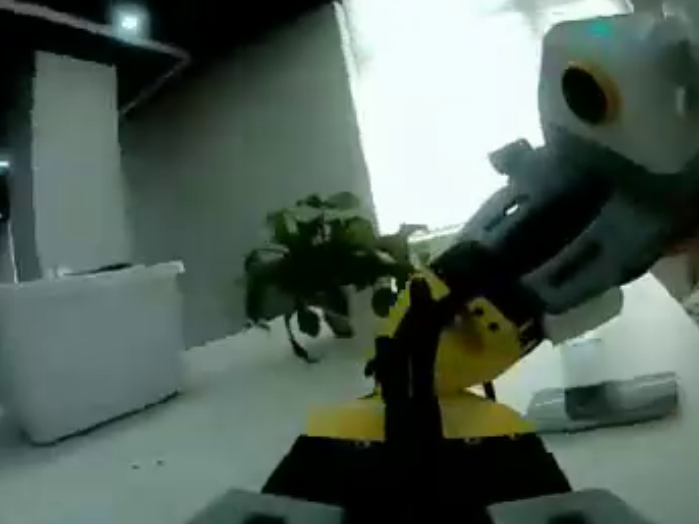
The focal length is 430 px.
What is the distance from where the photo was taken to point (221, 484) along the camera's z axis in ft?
1.288

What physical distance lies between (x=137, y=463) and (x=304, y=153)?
102.72 inches

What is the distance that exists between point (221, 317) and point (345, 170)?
1663 millimetres

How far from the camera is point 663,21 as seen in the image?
0.340 ft

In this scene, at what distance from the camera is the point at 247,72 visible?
3.087 meters

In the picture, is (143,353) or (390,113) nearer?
(143,353)

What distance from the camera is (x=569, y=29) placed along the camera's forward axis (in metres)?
0.128

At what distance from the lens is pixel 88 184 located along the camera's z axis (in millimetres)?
2528

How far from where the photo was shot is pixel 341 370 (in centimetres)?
75.0

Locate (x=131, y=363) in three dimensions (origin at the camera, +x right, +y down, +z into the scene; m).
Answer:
(-0.372, 0.185, 0.652)

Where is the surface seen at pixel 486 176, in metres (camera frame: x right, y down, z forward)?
(0.770, -0.476, 2.307)

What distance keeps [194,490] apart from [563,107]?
45.7cm

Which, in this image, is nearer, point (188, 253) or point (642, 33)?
point (642, 33)

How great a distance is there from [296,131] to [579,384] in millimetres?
2744

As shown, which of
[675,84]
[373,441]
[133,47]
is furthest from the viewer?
[133,47]

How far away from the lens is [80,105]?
8.137ft

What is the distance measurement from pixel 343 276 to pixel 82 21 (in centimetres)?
270.8

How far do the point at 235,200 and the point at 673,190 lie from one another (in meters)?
3.303

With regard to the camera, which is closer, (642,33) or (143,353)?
(642,33)

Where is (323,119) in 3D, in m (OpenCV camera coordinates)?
(-0.193, -0.942, 2.765)

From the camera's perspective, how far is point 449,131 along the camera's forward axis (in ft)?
7.829

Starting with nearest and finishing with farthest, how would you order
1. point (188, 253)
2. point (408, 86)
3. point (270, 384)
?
point (270, 384) < point (408, 86) < point (188, 253)

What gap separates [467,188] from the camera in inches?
93.55
